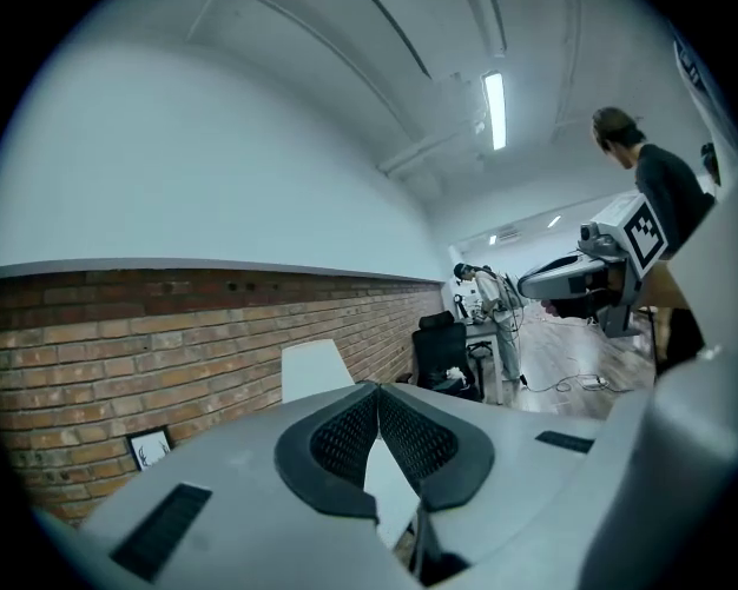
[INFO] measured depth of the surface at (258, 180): 61.4cm.
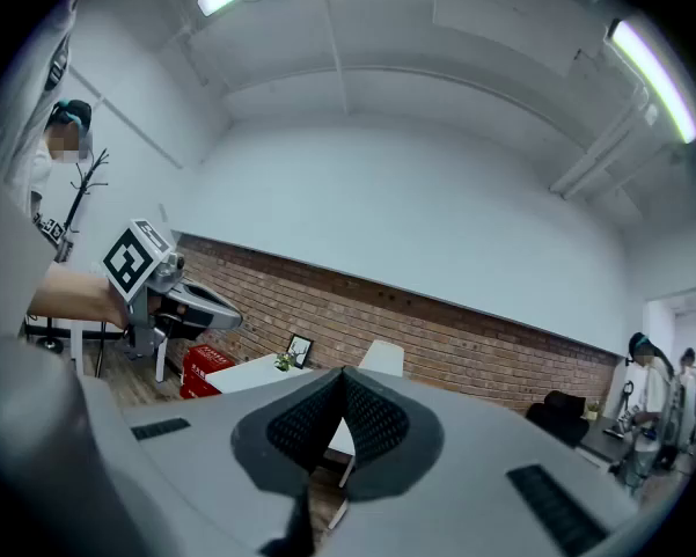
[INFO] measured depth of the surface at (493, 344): 94.4cm.
